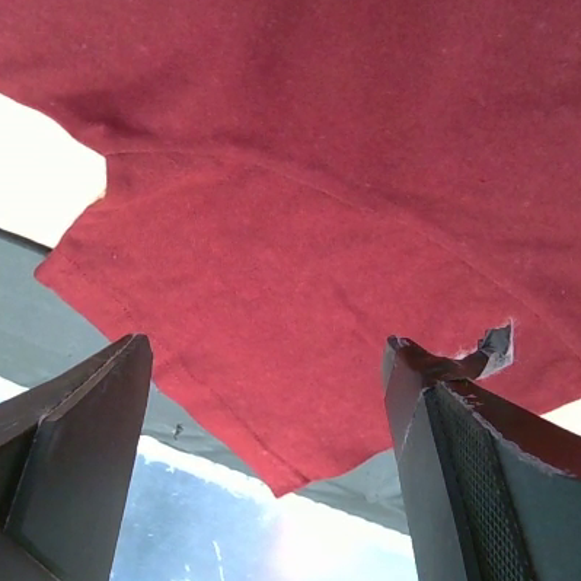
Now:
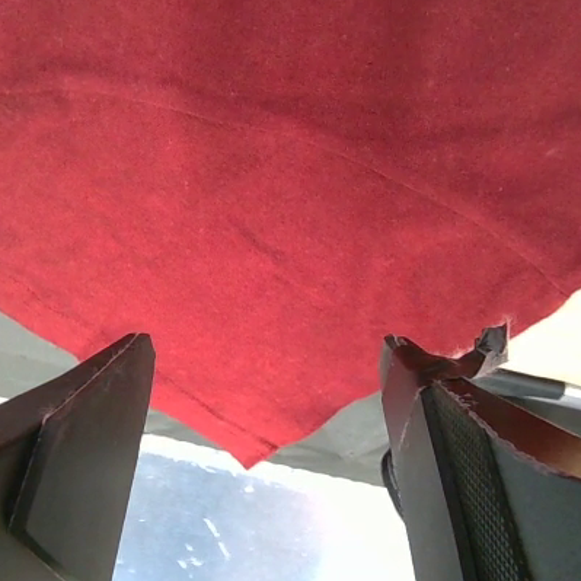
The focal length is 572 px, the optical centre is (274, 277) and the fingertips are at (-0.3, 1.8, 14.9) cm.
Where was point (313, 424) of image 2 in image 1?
[349, 464]
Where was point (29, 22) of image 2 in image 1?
[218, 103]
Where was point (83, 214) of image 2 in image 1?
[200, 255]
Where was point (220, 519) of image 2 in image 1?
[228, 542]
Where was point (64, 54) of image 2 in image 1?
[236, 130]
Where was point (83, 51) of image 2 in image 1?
[252, 131]
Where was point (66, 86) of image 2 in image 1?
[228, 154]
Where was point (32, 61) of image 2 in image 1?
[208, 131]
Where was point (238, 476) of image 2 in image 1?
[260, 504]
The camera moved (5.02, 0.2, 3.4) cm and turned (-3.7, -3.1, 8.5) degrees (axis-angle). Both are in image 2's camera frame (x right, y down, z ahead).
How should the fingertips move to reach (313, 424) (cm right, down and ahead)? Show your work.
Match in image 1: (349, 464)
Lens distortion: small
With the camera's turn undone = (349, 464) rotated by (3.7, 3.1, -8.5) degrees = (403, 410)
Disparity in x = 403 − 313 = 90 px
Pixels from centre = 403 − 274 = 129 px
Depth = (focal length × move right − pixels from centre × move ahead) / disparity = (572 × 5.02 − 129 × 3.4) / 90 = (2871.44 − 438.6) / 90 = 2432.84 / 90 = 27.0 cm
Right of the camera = (x − centre x) × depth / focal length = (313 − 274) × 27.0 / 572 = 1.8 cm
Down from the camera = (y − centre y) × depth / focal length = (424 − 277) × 27.0 / 572 = 6.9 cm
From the fingertips = (right, down, depth) − fingertips = (1.8, 6.9, 27.0) − (-0.3, 1.8, 14.9) = (2.1, 5.1, 12.1) cm
Between the fingers? no
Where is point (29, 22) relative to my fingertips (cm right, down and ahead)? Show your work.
Match in image 1: (218, 103)
Lens distortion: small
With the camera's turn undone = (218, 103) rotated by (3.7, 3.1, -8.5) degrees = (220, 71)
Disparity in x = 220 − 29 = 191 px
Pixels from centre = 220 − 274 = -54 px
Depth = (focal length × move right − pixels from centre × move ahead) / disparity = (572 × 5.02 − (-54) × 3.4) / 191 = (2871.44 − (-183.6)) / 191 = 3055.04 / 191 = 16.0 cm
Right of the camera = (x − centre x) × depth / focal length = (29 − 274) × 16.0 / 572 = -6.9 cm
Down from the camera = (y − centre y) × depth / focal length = (22 − 277) × 16.0 / 572 = -7.1 cm
From the fingertips = (right, down, depth) − fingertips = (-6.9, -7.1, 16.0) − (-0.3, 1.8, 14.9) = (-6.6, -8.9, 1.1) cm
Between the fingers? no
